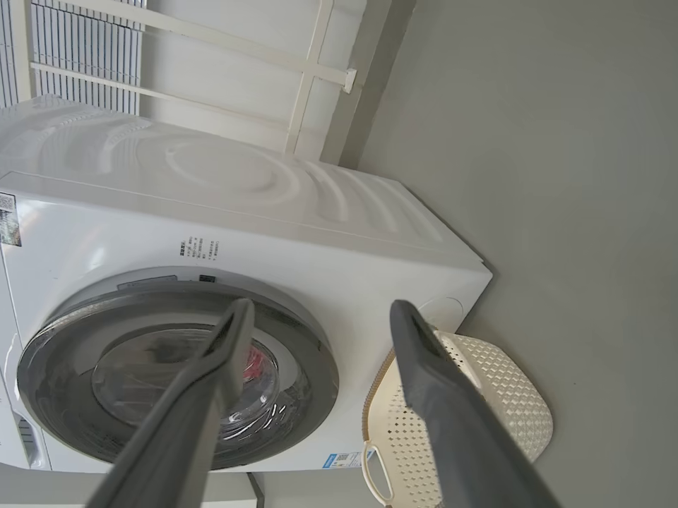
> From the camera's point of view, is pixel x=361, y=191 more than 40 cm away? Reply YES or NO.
YES
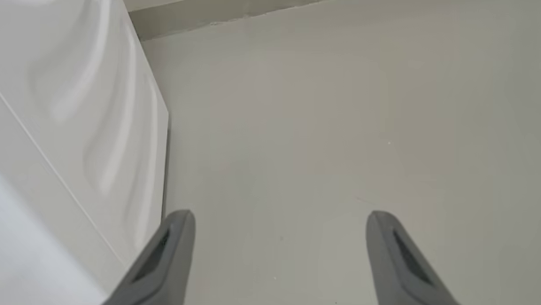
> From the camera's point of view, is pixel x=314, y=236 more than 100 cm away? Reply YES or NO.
NO
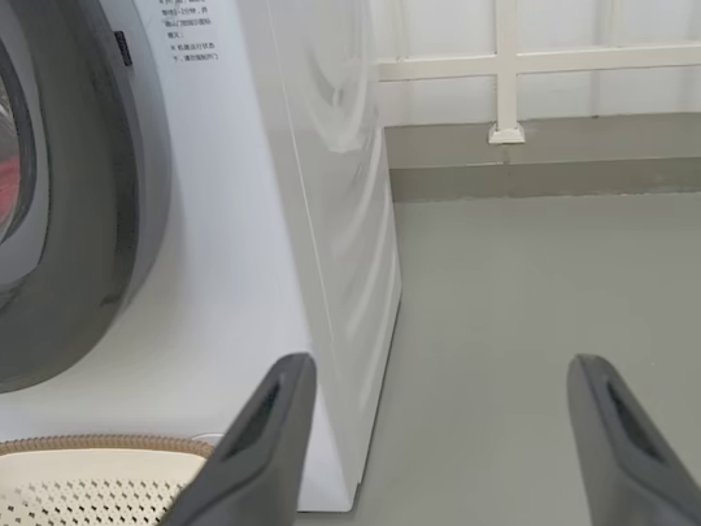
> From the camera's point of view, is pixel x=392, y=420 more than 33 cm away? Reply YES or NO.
YES
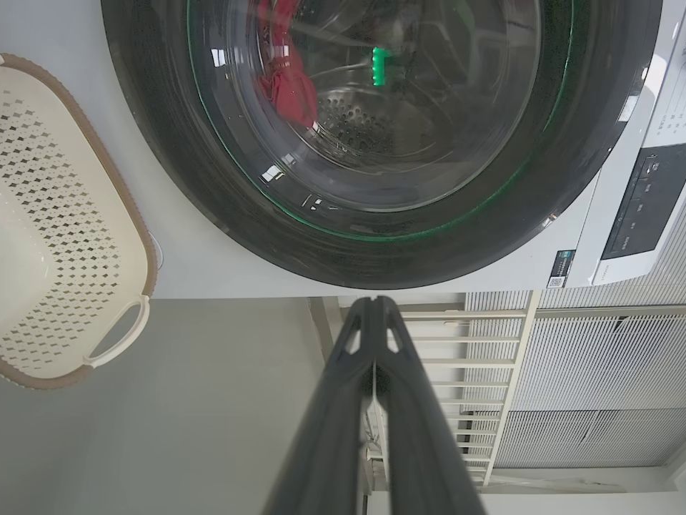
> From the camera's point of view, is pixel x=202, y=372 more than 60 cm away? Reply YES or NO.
YES
